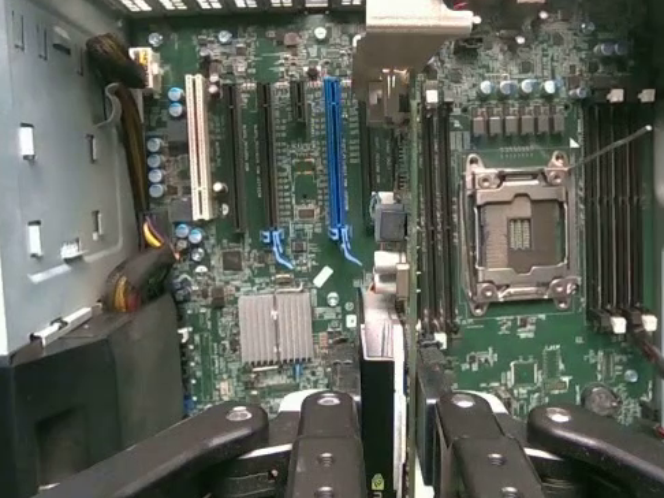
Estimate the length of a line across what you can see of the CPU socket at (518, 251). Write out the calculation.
True size ≈ 8.4 cm
Endpoints: (513, 168), (522, 299)
Size in pixels = √((522 - 513)² + (299 - 168)²) = 131 px
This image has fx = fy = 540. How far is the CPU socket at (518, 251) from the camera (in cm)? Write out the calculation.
Distance = focal length · true size / size in pixels = 540 · 8.4 / 131 = 34.6 cm
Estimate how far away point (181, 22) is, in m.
0.32
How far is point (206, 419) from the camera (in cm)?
9.8
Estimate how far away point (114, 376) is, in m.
0.22
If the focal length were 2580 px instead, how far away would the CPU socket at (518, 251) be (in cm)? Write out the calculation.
Distance = focal length · true size / size in pixels = 2580 · 8.4 / 131 = 165.4 cm
